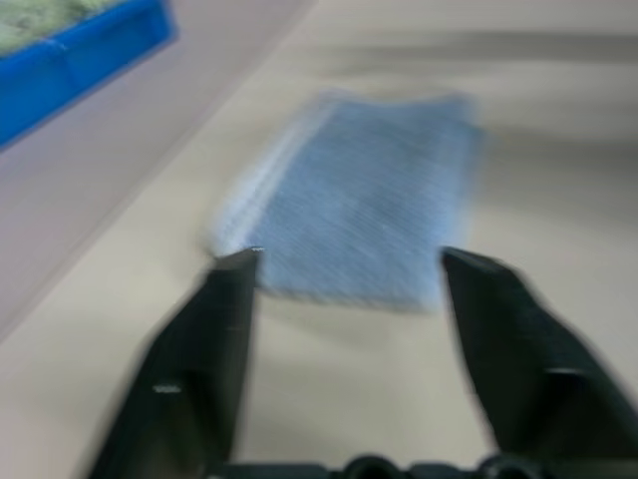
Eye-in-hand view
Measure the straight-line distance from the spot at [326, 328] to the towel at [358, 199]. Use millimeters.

88

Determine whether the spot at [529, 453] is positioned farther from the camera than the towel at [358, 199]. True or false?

False.

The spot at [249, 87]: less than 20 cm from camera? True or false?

False.

